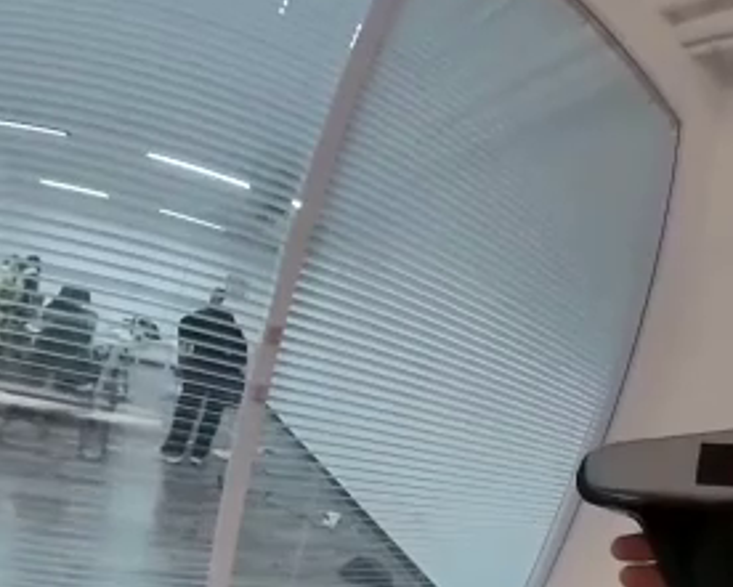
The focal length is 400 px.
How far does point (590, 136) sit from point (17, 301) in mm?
1390

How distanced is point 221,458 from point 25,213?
0.540 metres

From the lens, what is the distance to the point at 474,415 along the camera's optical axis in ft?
3.074

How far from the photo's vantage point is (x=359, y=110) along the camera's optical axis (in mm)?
829

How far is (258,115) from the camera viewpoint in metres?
0.738

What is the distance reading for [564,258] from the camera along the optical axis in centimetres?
106.7

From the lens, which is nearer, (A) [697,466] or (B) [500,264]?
(A) [697,466]

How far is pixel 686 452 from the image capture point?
147mm

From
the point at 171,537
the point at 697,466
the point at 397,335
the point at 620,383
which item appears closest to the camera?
the point at 697,466

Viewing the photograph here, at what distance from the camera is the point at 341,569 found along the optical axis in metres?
0.767

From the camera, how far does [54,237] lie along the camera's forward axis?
58.9 centimetres

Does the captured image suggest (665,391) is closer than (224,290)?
No

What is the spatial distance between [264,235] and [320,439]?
407 mm

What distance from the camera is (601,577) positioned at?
38.47 inches

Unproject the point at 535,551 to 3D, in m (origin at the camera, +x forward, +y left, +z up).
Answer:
(1.055, -0.567, -0.802)

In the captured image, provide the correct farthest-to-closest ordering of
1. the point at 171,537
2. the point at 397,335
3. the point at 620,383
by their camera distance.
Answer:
the point at 620,383 → the point at 397,335 → the point at 171,537

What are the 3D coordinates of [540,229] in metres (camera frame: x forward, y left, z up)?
(1.030, -0.438, 0.180)

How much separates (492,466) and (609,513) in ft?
1.811

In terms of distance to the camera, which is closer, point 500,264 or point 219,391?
point 219,391

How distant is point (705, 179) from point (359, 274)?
1.370 metres

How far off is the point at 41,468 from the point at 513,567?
4.231 ft

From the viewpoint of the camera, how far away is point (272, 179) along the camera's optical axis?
745mm

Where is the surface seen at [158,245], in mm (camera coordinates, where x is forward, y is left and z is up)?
(661, 344, 95)
